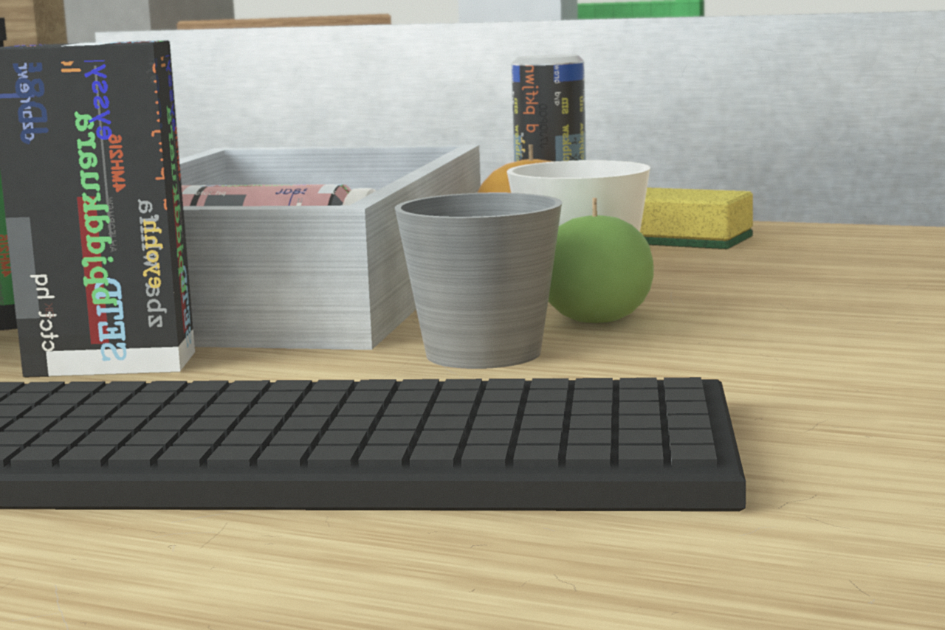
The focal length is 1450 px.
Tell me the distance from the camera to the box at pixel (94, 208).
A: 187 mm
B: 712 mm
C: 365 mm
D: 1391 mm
B
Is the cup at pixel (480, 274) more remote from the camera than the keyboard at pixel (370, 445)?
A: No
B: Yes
B
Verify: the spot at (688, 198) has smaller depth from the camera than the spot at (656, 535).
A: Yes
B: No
B
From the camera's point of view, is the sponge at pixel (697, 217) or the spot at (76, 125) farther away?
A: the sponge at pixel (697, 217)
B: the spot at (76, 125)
A
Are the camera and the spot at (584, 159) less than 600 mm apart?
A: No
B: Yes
A
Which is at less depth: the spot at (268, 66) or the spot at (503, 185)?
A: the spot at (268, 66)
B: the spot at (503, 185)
B
